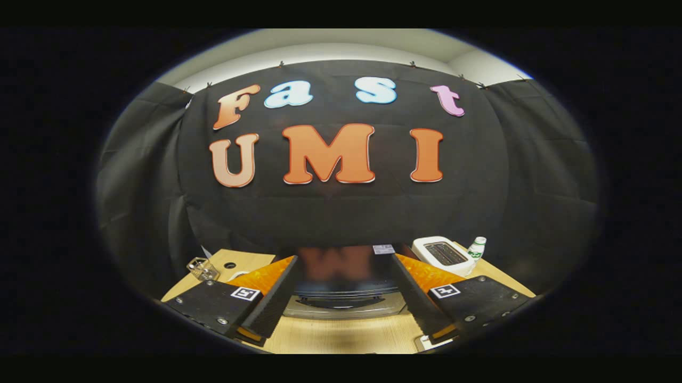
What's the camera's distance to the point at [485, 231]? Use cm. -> Approximately 78.8 cm.
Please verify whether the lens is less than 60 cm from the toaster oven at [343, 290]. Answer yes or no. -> Yes.
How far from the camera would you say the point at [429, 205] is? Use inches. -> Approximately 29.9 in.
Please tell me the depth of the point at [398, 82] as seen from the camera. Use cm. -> Approximately 63.1 cm.
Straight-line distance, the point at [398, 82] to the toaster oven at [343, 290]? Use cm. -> Approximately 94.2 cm.
